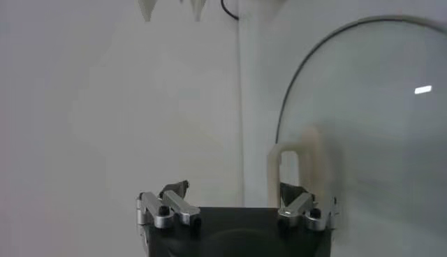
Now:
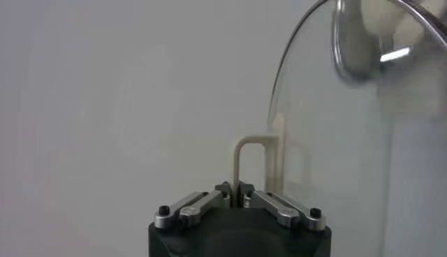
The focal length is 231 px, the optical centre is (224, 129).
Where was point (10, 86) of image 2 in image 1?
out of view
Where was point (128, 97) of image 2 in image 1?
out of view
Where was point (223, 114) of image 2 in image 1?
[65, 72]
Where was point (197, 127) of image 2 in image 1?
[35, 88]
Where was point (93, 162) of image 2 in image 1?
out of view
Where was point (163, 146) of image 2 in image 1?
out of view
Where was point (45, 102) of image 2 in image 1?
out of view
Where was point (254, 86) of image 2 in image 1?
[96, 39]
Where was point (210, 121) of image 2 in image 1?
[51, 81]
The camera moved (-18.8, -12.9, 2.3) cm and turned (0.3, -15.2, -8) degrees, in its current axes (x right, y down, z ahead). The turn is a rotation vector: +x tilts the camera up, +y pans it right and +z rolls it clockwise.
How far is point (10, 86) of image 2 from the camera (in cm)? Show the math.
Same point in image 1: out of view, so can't triangulate
Estimated depth ≈ 64.4 cm
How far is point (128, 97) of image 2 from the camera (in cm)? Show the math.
Same point in image 1: out of view, so can't triangulate
Estimated depth ≈ 59.9 cm
